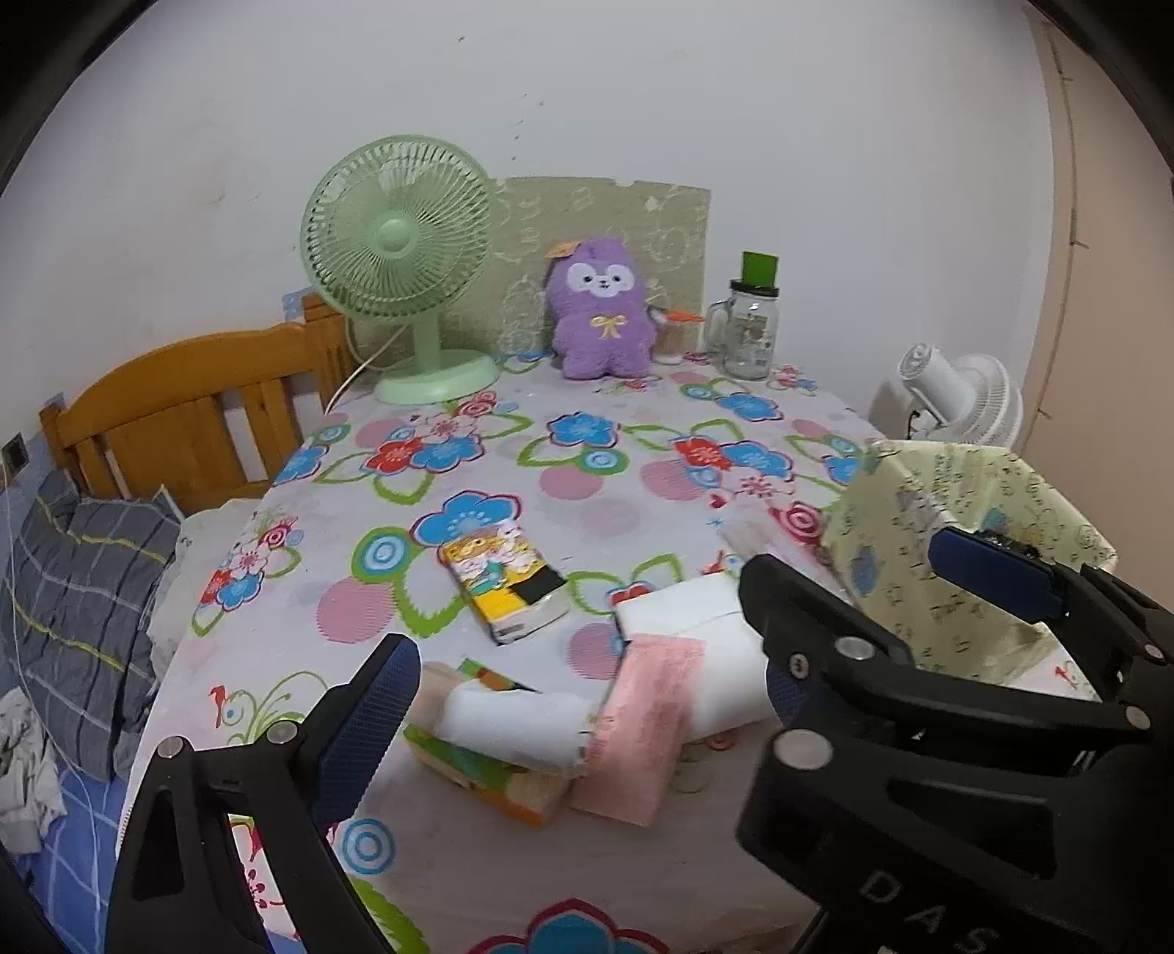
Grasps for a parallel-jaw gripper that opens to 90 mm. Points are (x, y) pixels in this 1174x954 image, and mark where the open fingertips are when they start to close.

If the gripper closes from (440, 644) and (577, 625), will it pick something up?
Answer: No

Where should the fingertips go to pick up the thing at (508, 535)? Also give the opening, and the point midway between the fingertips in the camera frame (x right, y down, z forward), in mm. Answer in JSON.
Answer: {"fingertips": [[444, 597], [569, 580]], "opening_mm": 78, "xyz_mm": [-52, 46, 269]}

